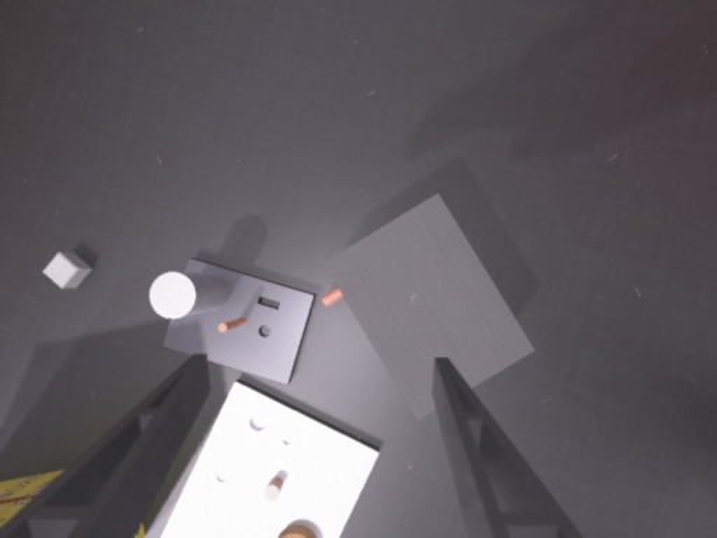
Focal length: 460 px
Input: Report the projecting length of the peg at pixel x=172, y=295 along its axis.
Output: ~0.065 m
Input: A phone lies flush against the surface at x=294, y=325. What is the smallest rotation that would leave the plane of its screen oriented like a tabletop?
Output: ~0 degrees
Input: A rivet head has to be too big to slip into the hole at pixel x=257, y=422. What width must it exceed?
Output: ~0.013 m
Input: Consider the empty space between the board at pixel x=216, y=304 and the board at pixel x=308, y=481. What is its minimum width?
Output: ~0.009 m
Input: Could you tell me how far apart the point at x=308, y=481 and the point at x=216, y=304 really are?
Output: ~0.141 m
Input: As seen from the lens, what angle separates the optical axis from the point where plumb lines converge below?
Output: ~2 degrees
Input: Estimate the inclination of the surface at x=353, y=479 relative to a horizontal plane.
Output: ~0 degrees
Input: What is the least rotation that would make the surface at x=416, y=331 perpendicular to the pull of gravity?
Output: ~0 degrees
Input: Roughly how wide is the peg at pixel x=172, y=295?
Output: ~0.026 m
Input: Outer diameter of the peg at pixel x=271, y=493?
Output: ~0.011 m
